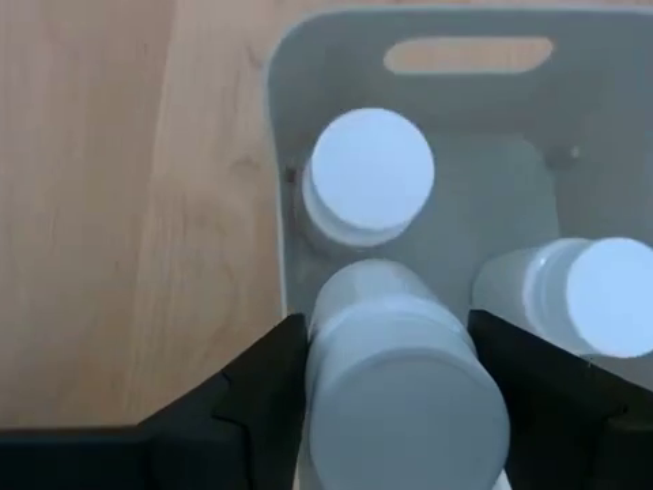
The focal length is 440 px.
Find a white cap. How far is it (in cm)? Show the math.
Pixel: (369, 176)
Edge pixels: (311, 155), (425, 200)
Apparent span = √((425 - 311)² + (200 - 155)²) = 123 px
Actual span ≈ 3.6 cm
Depth = focal length · actual span / apparent span = 440 · 3.6 / 123 = 12.9 cm
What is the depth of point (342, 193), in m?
0.13
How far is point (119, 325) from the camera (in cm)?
18.4
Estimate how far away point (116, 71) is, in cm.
19.6
